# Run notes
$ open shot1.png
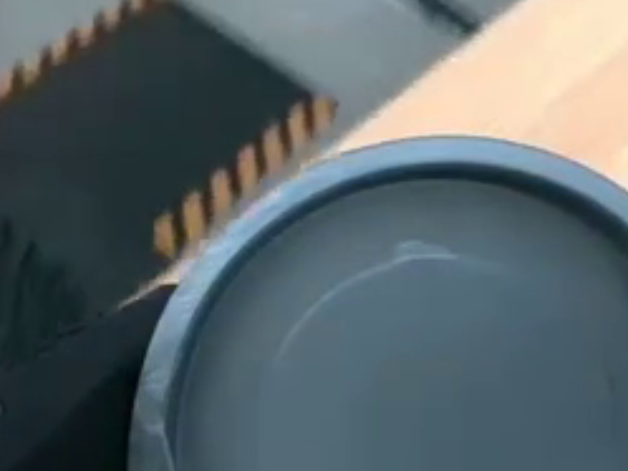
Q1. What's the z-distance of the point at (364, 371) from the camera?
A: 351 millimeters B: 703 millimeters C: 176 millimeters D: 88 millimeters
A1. D

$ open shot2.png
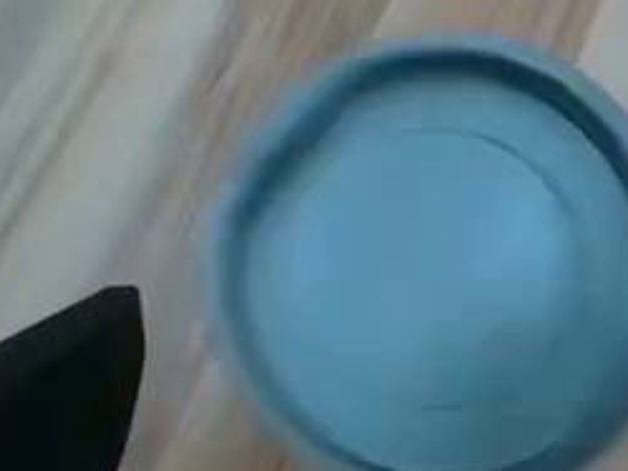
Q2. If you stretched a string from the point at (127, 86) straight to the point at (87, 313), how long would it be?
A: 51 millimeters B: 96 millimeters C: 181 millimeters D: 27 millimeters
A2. B

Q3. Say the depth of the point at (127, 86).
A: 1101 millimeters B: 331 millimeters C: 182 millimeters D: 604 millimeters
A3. C

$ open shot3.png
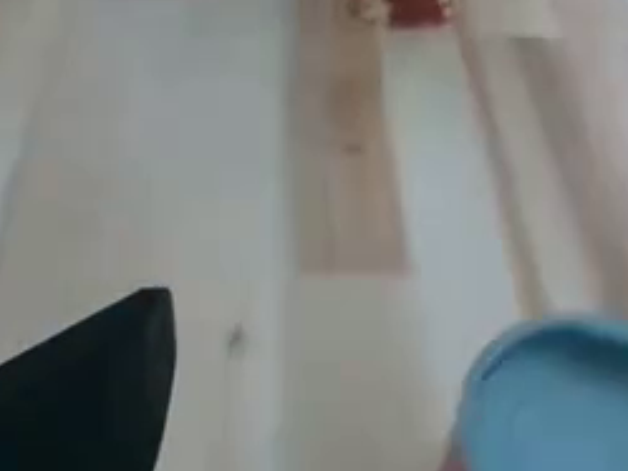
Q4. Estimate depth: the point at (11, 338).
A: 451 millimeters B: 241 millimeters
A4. B

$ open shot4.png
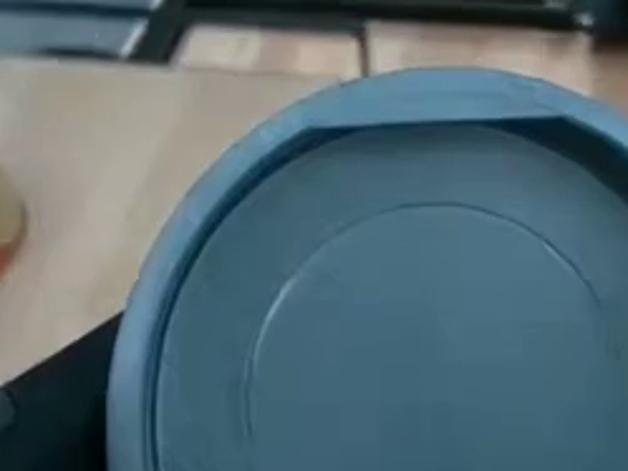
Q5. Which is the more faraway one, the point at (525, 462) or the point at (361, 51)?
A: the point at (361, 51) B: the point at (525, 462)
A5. A

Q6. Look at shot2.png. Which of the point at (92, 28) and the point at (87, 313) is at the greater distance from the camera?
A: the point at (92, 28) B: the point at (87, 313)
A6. A

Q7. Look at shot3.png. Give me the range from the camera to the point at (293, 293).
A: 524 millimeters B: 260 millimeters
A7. B

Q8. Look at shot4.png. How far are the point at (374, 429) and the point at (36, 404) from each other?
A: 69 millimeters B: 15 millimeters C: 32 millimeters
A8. C

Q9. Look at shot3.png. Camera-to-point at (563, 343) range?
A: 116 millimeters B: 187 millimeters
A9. B

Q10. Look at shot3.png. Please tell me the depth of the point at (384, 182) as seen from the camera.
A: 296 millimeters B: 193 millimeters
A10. A

